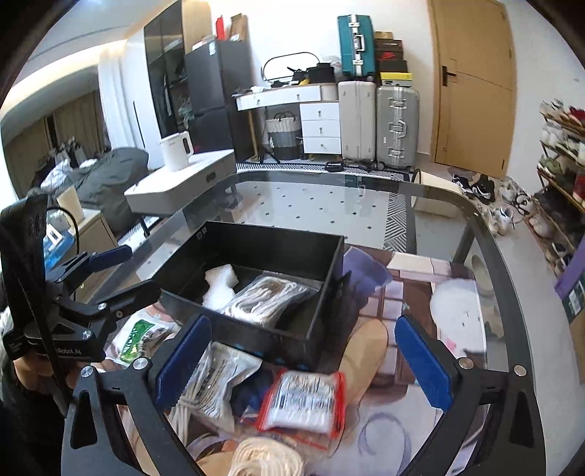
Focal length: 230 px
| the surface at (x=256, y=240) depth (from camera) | 25.9cm |
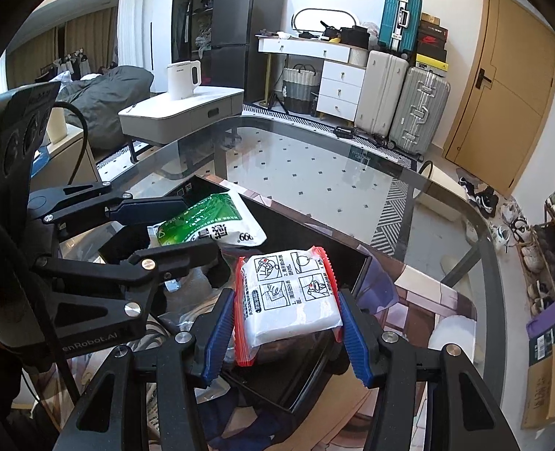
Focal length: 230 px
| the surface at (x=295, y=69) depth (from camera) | 180.3cm |
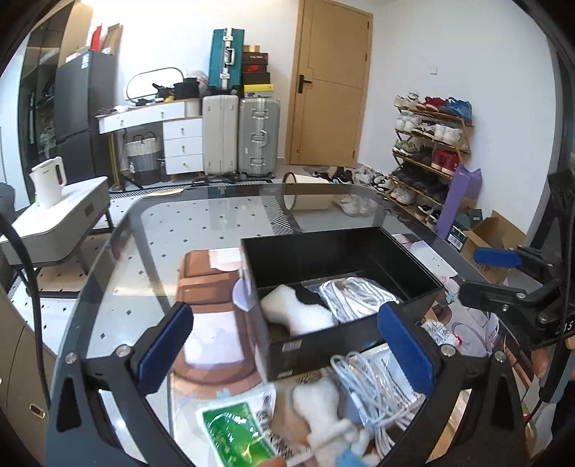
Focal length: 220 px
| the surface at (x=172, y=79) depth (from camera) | 148.5cm |
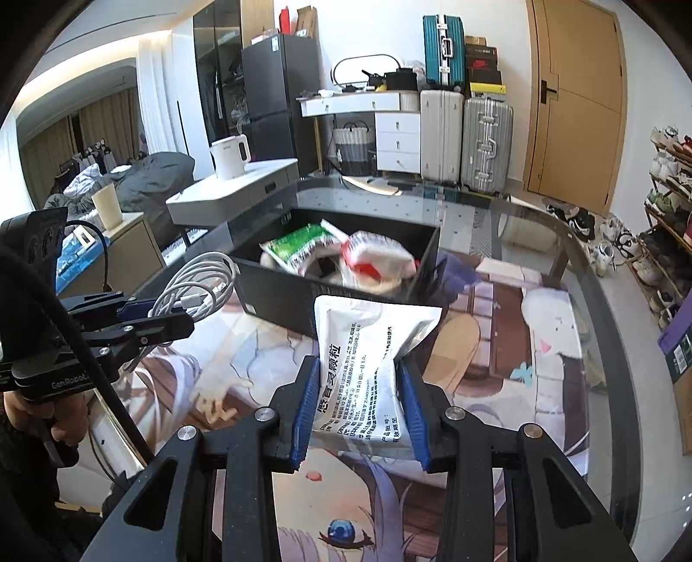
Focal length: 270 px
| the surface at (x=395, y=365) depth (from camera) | 11.1cm |
